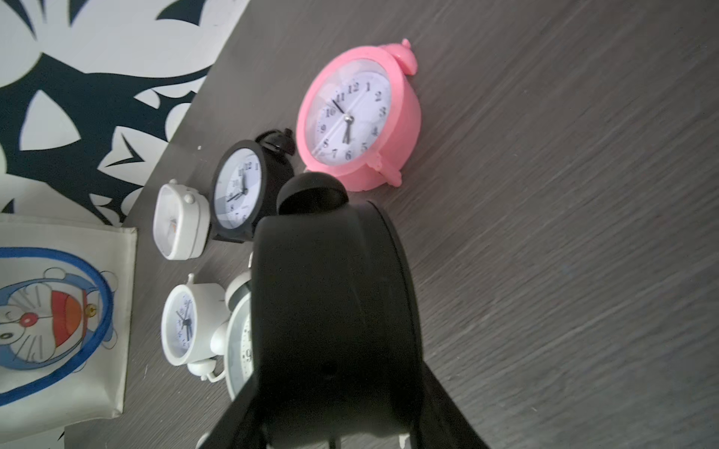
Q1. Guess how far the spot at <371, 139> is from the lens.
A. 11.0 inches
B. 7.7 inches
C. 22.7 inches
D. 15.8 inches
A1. B

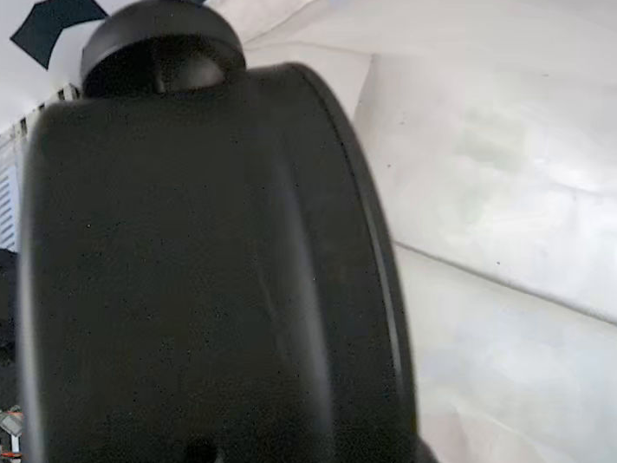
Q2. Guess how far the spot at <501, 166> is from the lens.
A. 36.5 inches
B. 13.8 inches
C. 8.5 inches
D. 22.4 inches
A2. B

